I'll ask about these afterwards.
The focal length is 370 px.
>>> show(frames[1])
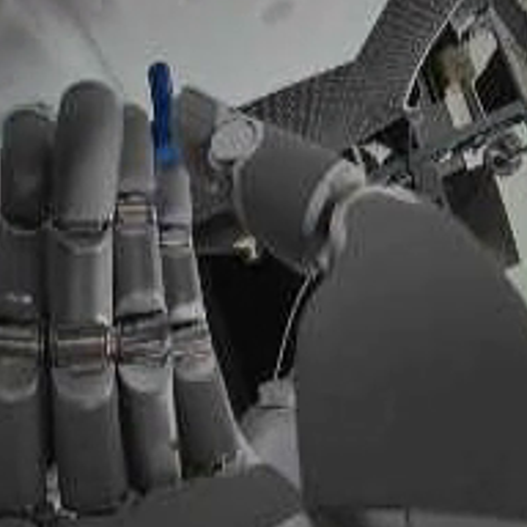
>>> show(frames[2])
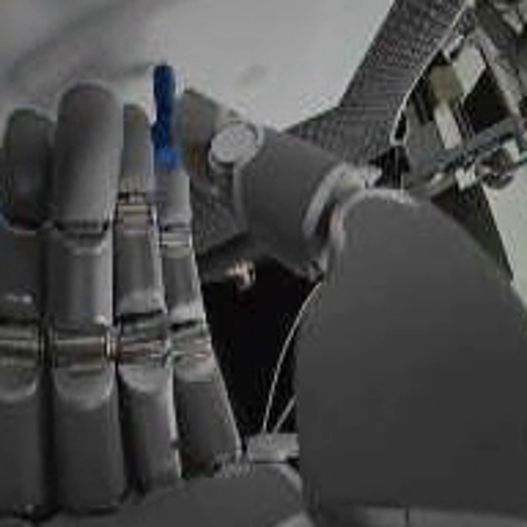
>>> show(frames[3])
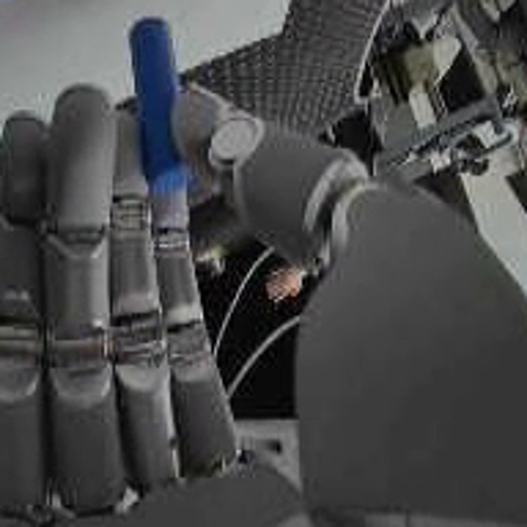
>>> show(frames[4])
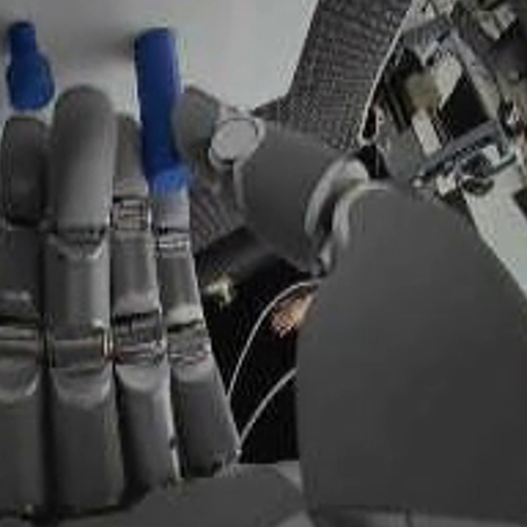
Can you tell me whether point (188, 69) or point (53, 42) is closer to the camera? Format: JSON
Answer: {"answer": "point (53, 42)"}
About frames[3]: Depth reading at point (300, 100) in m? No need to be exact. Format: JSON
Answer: {"answer_m": 0.37}
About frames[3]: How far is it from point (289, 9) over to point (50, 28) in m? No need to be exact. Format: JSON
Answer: {"answer_m": 0.14}
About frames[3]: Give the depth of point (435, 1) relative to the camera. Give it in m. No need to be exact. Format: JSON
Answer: {"answer_m": 1.07}
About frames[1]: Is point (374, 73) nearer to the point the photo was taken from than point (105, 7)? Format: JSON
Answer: {"answer": false}
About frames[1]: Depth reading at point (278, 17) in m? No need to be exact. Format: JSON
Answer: {"answer_m": 0.17}
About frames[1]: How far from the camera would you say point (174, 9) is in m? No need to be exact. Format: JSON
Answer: {"answer_m": 0.13}
